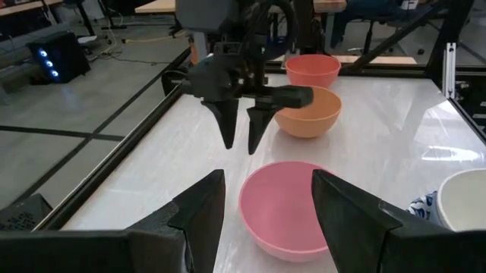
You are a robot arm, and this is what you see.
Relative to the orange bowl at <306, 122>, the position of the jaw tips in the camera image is lower.
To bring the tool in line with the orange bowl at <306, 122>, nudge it right.
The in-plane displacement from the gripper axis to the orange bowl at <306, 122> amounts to 4.2 in right and 3.1 in down.
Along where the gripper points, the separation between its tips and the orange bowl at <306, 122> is 14.4 in.
